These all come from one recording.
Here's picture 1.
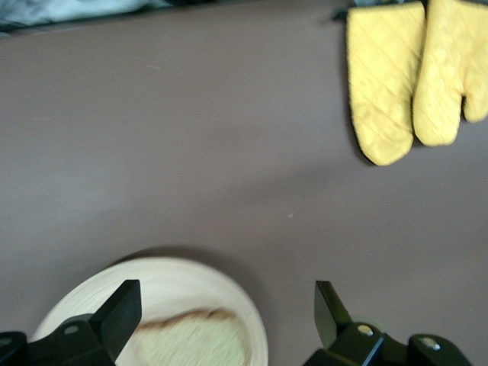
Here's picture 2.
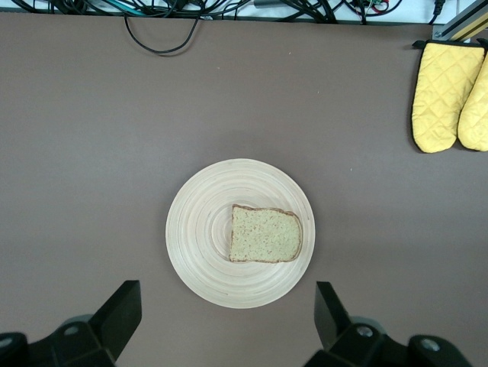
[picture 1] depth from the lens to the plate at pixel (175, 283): 39 cm
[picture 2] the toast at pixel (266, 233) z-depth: 60 cm
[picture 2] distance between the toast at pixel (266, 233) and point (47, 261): 48 cm
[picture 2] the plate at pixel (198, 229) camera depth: 62 cm
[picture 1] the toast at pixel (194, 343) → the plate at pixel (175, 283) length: 8 cm
